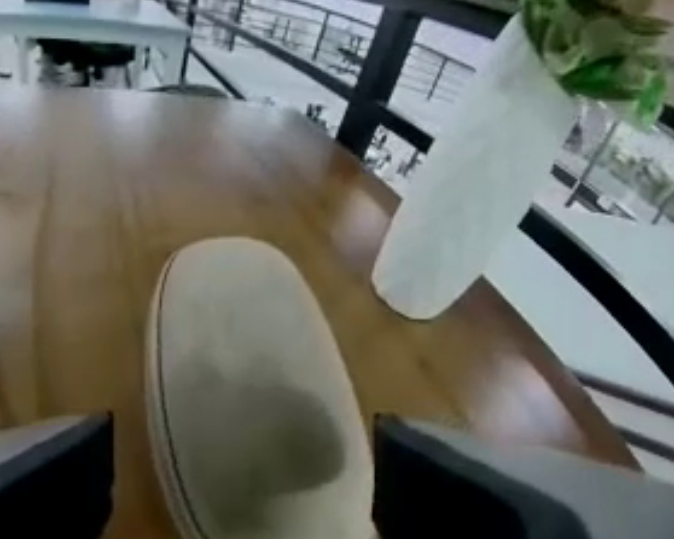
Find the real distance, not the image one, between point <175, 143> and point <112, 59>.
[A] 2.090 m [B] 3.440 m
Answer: A
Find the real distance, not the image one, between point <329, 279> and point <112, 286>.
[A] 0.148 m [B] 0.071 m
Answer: A
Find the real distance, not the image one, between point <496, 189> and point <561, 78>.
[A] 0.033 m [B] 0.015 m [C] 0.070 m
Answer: C
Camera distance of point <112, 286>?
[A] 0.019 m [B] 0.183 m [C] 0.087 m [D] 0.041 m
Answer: B
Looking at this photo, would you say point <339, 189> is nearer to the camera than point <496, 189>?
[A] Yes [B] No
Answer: B
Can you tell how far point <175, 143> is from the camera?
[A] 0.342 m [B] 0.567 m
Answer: A
